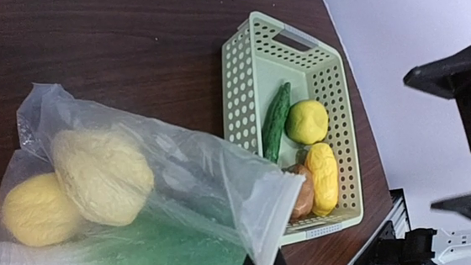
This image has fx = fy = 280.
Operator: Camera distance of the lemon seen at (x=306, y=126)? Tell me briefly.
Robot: 43.0cm.
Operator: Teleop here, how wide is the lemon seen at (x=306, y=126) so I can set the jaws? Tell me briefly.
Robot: Probably around 6.9cm.
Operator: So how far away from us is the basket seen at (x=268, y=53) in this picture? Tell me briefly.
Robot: Its depth is about 45.8cm.
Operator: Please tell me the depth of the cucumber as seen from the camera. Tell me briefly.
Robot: Depth: 43.0cm.
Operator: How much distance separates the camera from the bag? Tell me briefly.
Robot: Around 17.8cm.
